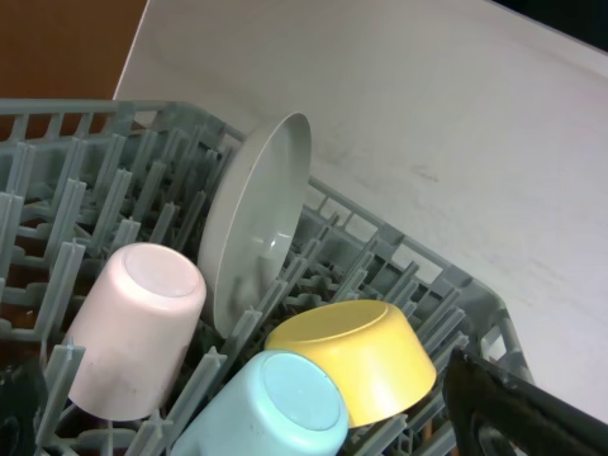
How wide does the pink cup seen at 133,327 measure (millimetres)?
63 millimetres
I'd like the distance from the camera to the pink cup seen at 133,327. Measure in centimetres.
21.3 centimetres
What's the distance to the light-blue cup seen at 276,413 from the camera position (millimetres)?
184 millimetres
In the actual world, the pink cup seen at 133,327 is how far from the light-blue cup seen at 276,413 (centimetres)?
8.4 centimetres
